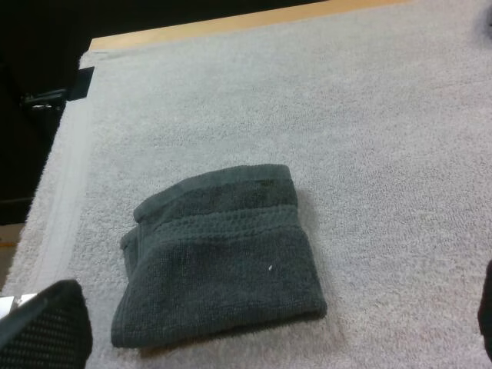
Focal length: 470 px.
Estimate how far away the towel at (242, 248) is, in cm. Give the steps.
Actual size ~ 14.7 cm
Edge pixels: (126, 270), (306, 236)
Size in pixels = sqrt((306 - 126)**2 + (270 - 236)**2) = 183 px
Depth = focal length * actual size / size in pixels = 470 * 14.7 / 183 = 37.8 cm
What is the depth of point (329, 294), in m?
0.34
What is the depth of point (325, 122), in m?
0.46
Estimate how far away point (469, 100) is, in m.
0.47
